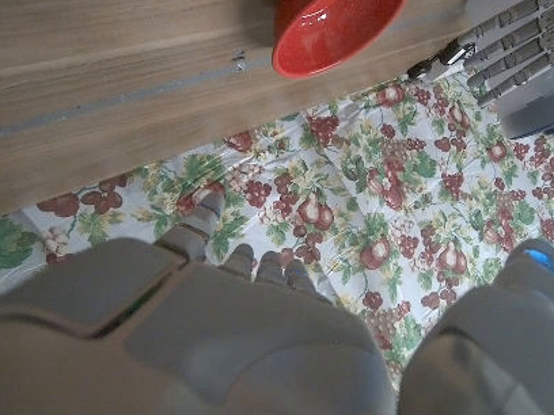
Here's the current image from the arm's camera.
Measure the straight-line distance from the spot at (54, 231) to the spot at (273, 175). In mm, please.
About 403 mm apart.
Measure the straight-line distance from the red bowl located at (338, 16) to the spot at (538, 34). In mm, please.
About 251 mm apart.
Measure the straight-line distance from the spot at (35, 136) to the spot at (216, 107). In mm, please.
About 232 mm apart.
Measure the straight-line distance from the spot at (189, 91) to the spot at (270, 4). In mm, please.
About 166 mm apart.
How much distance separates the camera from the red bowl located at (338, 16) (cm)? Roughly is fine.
The camera is 37 cm from the red bowl located at (338, 16).
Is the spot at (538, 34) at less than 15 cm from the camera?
no
